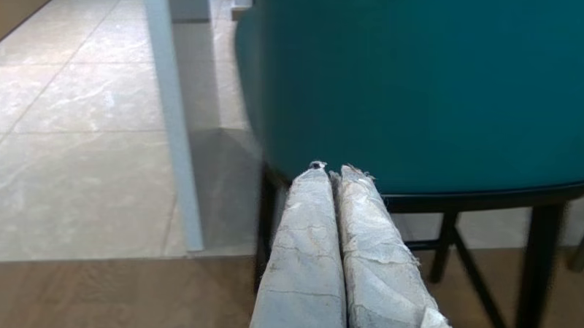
### Estimate the real-world distance between pixel 542,33 and pixel 39,168. (in centimetres) No need to be exact. Just the number.
141

### What's the straight distance from pixel 426,181 over to pixel 368,122? (in centimetres) No need to be exact. Just the number.
8

### please estimate depth for pixel 426,181
(in centimetres) No need to be exact. Just the number.
39

### Can you tell me which is farther away, pixel 50,156 or pixel 399,135?
pixel 50,156

### Please verify whether the lens is less than 19 centimeters from pixel 542,33. Yes or no?
no

### For this image, determine the depth of pixel 39,168. (in centimetres) No need to be exact. Just the number.
138

### camera to pixel 418,88 distance pls
(in centimetres) No need to be exact. Just the number.
33

